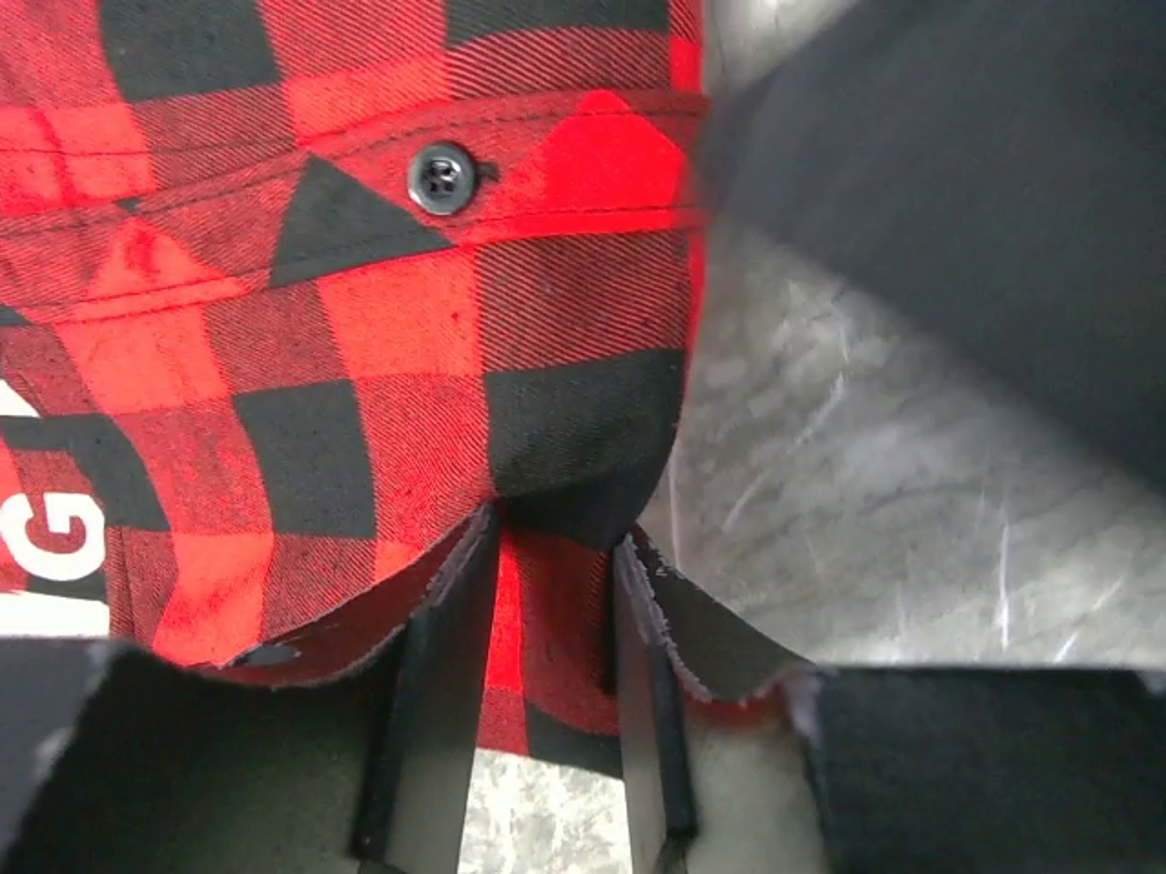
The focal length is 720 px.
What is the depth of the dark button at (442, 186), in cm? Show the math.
True size: about 1.4 cm
Edges: (442, 142), (442, 215)
Apparent size = 215 - 142 = 73 px
Distance = focal length * true size / apparent size = 720 * 1.4 / 73 = 13.8 cm
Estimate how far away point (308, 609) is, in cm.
18.4
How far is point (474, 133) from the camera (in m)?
0.138
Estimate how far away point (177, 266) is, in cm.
17.8
